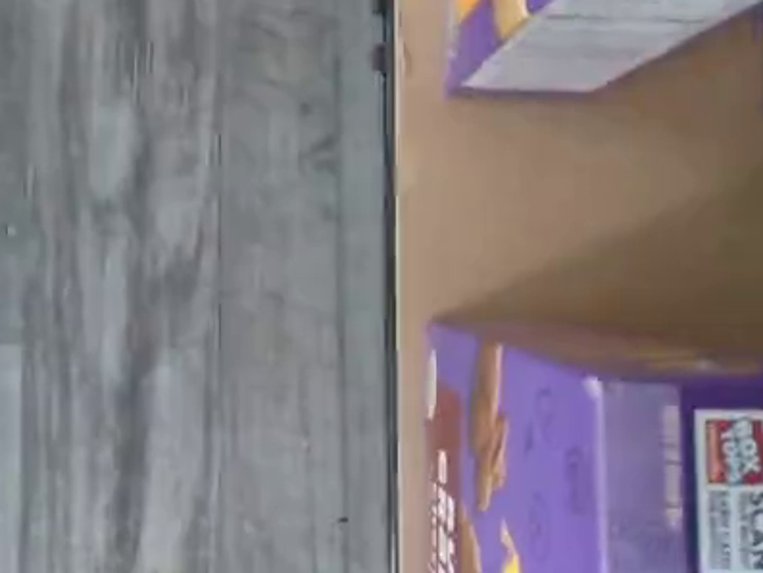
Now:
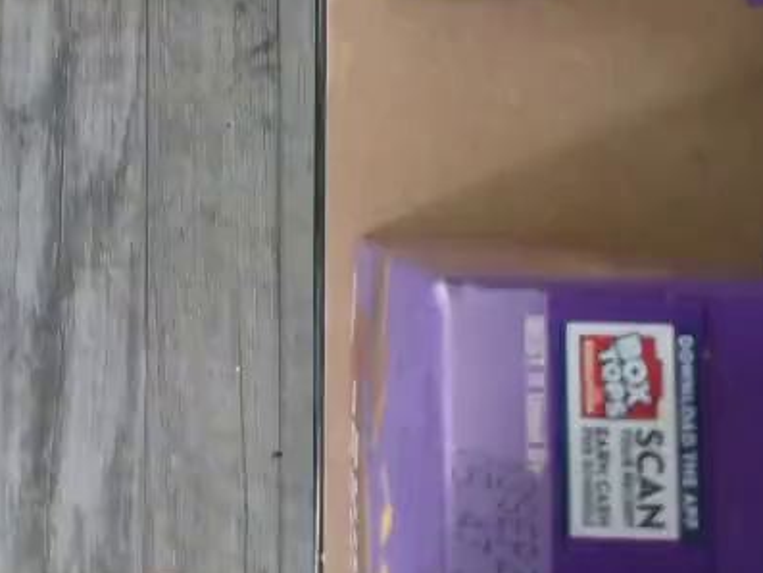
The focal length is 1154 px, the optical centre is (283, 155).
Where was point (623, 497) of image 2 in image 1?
[740, 544]
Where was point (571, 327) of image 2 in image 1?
[698, 414]
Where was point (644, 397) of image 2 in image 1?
[755, 466]
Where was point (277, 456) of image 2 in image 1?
[342, 522]
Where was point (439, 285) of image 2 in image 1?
[591, 381]
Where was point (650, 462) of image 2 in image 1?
[761, 517]
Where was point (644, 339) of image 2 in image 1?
[754, 422]
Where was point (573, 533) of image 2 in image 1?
out of view
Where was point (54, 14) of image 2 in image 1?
[135, 117]
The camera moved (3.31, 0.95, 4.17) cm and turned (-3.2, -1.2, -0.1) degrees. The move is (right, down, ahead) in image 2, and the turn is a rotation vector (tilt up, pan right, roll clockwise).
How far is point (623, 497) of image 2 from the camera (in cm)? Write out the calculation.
In image 1: (740, 544)
Lens distortion: small
Without the rotation = (740, 544) rotated by (3.2, 1.2, 0.1) degrees = (759, 477)
Shift in x = 759 - 623 = 136 px
Pixels from centre = 759 - 283 = 476 px
Depth = (focal length * move right - pixels from centre * move ahead) / shift = (1154 * 3.31 - 476 * 4.17) / 136 = (3819.74 - 1984.92) / 136 = 1834.82 / 136 = 13.5 cm
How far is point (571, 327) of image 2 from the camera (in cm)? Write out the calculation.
In image 1: (698, 414)
Lens distortion: small
Without the rotation = (698, 414) rotated by (3.2, 1.2, 0.1) degrees = (720, 350)
Shift in x = 720 - 571 = 149 px
Pixels from centre = 720 - 283 = 437 px
Depth = (focal length * move right - pixels from centre * move ahead) / shift = (1154 * 3.31 - 437 * 4.17) / 149 = (3819.74 - 1822.29) / 149 = 1997.45 / 149 = 13.4 cm
